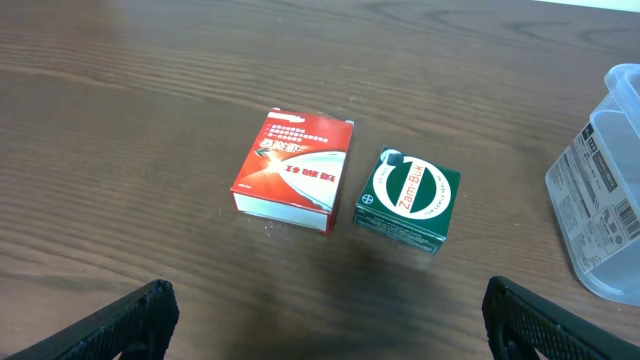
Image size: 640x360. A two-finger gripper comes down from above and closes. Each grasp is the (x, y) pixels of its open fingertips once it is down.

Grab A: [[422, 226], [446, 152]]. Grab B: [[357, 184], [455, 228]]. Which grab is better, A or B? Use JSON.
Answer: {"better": "B", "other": "finger_hits_object"}

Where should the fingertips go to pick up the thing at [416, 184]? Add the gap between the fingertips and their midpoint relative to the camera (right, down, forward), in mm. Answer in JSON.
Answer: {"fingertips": [[353, 184], [459, 225]], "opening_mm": 83, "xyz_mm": [62, 18, 246]}

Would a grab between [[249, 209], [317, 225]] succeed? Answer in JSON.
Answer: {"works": false, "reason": "too_narrow"}

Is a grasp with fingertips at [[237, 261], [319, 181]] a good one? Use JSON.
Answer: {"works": false, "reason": "finger_hits_object"}

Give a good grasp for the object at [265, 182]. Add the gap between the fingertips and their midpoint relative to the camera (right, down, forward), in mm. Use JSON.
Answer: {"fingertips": [[225, 204], [343, 230]], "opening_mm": 88, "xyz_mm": [-29, 26, 234]}

